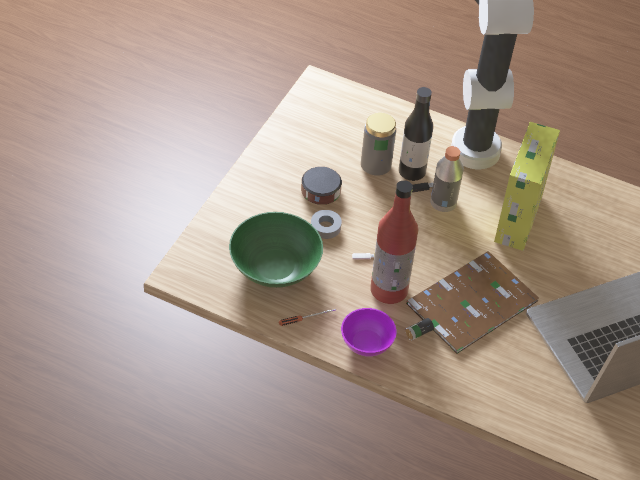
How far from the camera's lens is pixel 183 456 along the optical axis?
3.116 meters

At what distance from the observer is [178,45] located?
160.20 inches

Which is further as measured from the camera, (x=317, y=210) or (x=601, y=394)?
(x=317, y=210)

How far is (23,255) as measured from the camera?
3.491 metres

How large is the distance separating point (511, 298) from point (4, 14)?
2230mm

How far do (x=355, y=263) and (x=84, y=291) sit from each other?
1.056 metres

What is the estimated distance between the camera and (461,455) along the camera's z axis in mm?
3158

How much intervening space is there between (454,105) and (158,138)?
903mm

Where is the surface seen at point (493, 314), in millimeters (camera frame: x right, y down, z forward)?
(340, 146, 2551)

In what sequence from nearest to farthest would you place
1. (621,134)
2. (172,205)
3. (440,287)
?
1. (440,287)
2. (172,205)
3. (621,134)

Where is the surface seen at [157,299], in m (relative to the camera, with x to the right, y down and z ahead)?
(-0.427, 0.156, 3.418)

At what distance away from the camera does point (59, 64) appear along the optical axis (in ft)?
13.072

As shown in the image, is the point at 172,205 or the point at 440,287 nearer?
the point at 440,287

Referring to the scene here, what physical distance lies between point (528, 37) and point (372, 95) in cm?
138.4

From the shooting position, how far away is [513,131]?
3897 mm

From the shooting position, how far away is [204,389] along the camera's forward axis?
324.3 cm

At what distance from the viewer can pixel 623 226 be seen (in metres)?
2.734
